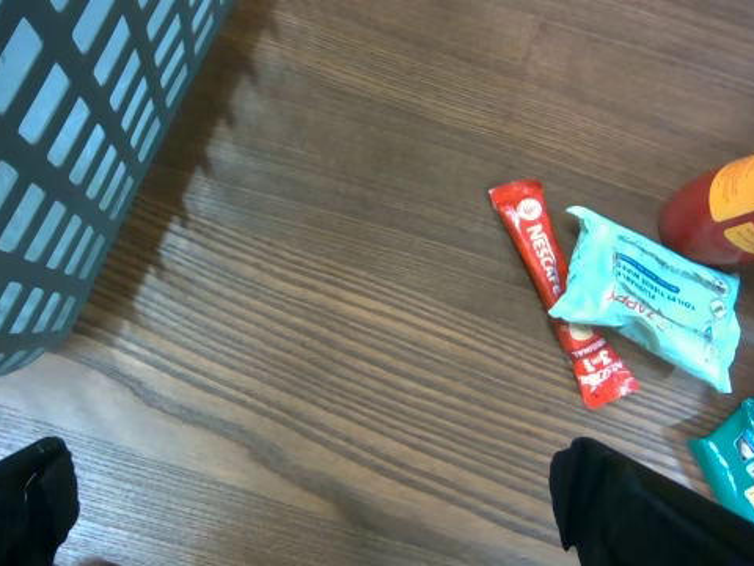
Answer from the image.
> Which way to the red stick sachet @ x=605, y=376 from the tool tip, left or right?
Right.
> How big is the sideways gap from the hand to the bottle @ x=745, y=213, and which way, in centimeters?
Right 23.8 centimeters.
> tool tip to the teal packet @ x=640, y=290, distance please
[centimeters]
28.3 centimeters.
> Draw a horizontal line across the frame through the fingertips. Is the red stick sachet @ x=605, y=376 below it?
No.
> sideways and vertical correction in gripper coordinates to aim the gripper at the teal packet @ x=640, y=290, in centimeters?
Right 19.0 centimeters, then down 6.4 centimeters.
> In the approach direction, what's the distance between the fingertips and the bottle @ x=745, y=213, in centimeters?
20.2 centimeters.
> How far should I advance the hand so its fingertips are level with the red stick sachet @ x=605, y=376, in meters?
0.189 meters.
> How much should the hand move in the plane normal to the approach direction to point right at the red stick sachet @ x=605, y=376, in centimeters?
Right 17.7 centimeters, then down 11.9 centimeters.
